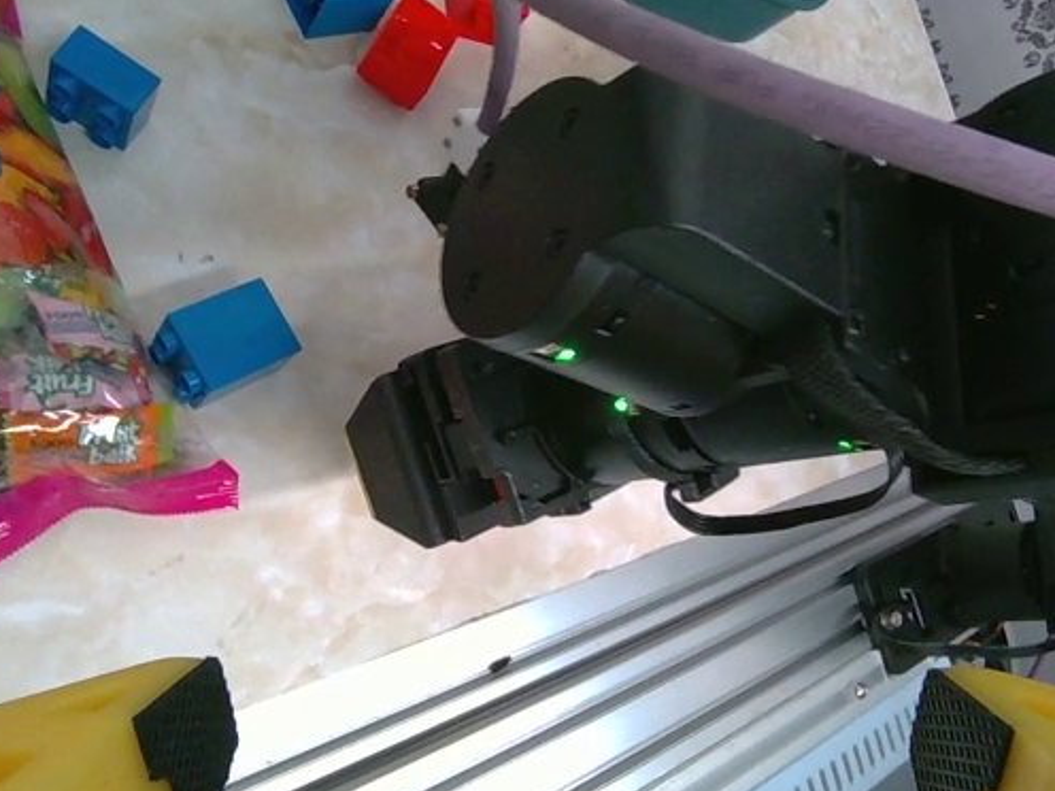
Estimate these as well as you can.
> Determine whether the blue brick near (228, 339) is wider than 0.05m.
1. No 2. Yes
1
> The length of the blue brick near (228, 339) is what?
1. 0.033m 2. 0.046m
2
> Depth-wise, the blue brick near (228, 339) or the red lego near (403, 62): which comes first?
1. the blue brick 2. the red lego
1
> Determine whether the red lego near (403, 62) is wider than 0.067m.
1. Yes 2. No
2
